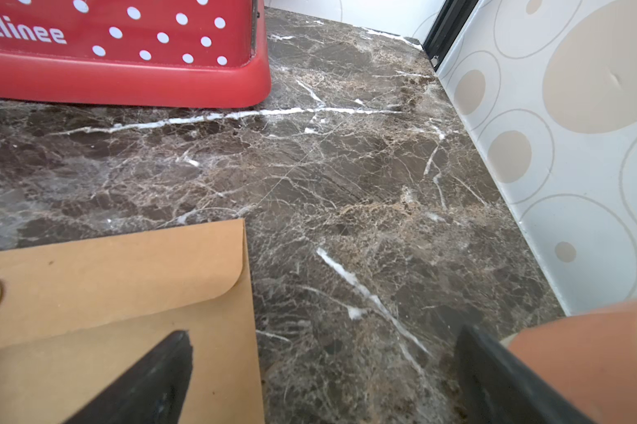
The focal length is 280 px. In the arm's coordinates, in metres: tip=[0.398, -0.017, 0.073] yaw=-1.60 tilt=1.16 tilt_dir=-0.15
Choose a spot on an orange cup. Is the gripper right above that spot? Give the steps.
Orange cup: at (632, 358)
Spot straight below the gripper: (298, 368)
Gap right in the picture ≈ 0.086 m
Gap up in the picture ≈ -0.006 m, after correcting for the viewing angle (in raw pixels, the point is above the landing spot)
Picture right, in the arm's axes = (cos(yaw), sin(yaw)) = (cos(-1.60), sin(-1.60)) = (-0.029, -1.000)
Picture up, in the arm's axes = (-sin(yaw), cos(yaw)) = (1.000, -0.029)
Move = gap right · picture right + gap up · picture up = 0.086 · (-0.029, -1.000) + (-0.006) · (1.000, -0.029) = (-0.008, -0.086) m
Goal = tip + move = (0.398, -0.017) + (-0.008, -0.086) = (0.390, -0.103) m
Length of the move = √((-0.008)² + (-0.086)²) = 0.086 m
Lined up (within 0.02 m)? 0.086 ≥ 0.02, so no
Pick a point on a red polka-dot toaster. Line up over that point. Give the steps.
Red polka-dot toaster: at (65, 21)
Spot straight below the gripper: (298, 368)
Gap right in the picture ≈ -0.149 m
Gap up in the picture ≈ 0.137 m
Picture right, in the arm's axes = (cos(yaw), sin(yaw)) = (cos(-1.60), sin(-1.60)) = (-0.029, -1.000)
Picture up, in the arm's axes = (-sin(yaw), cos(yaw)) = (1.000, -0.029)
Move = gap right · picture right + gap up · picture up = -0.149 · (-0.029, -1.000) + 0.137 · (1.000, -0.029) = (0.141, 0.145) m
Goal = tip + move = (0.398, -0.017) + (0.141, 0.145) = (0.539, 0.128) m
Length of the move = √(0.141² + 0.145²) = 0.202 m
Already lined up (within 0.02 m)? 0.202 ≥ 0.02, so no
